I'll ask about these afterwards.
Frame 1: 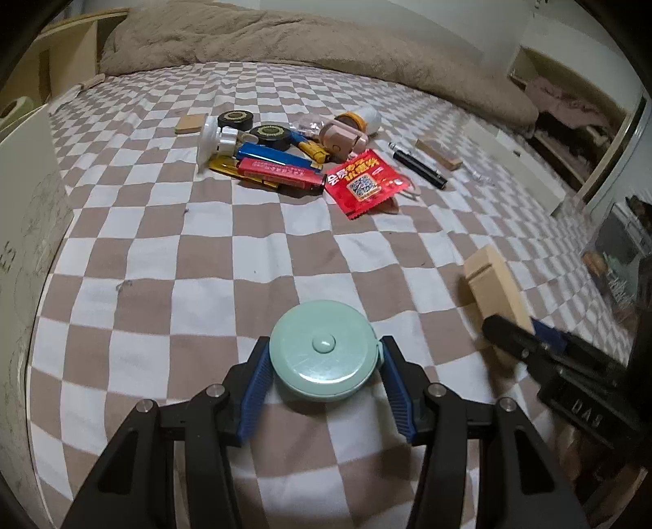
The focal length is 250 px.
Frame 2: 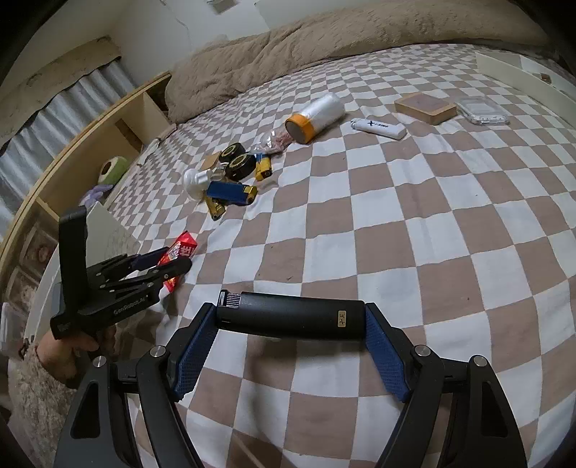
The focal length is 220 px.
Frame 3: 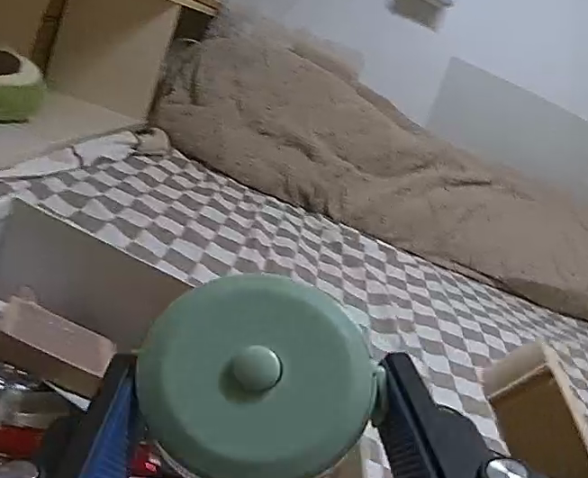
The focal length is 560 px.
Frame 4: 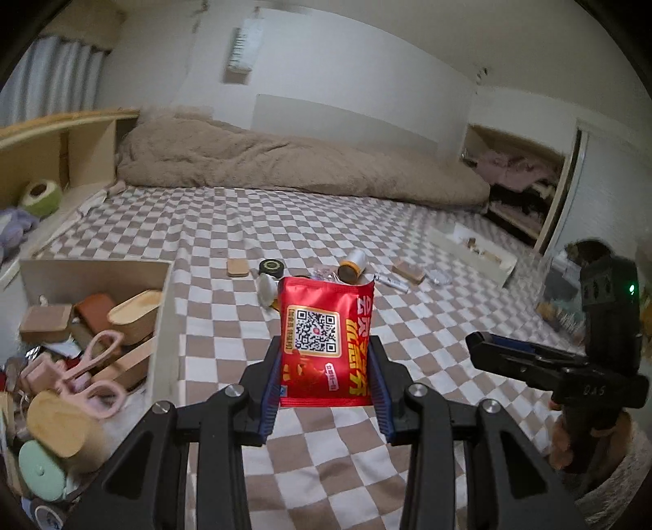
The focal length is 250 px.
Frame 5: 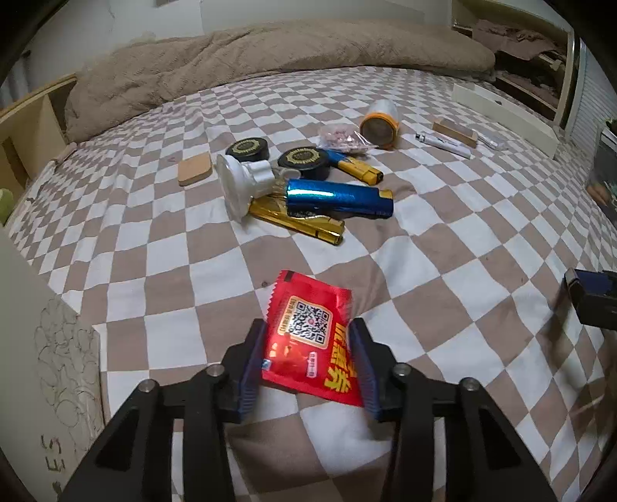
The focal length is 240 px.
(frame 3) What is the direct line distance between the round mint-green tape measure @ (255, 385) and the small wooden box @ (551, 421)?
98 mm
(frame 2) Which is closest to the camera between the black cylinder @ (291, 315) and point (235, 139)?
the black cylinder @ (291, 315)
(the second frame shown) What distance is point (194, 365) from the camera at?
77 mm
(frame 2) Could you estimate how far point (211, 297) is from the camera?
188 mm
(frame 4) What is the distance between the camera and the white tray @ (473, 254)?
682 mm
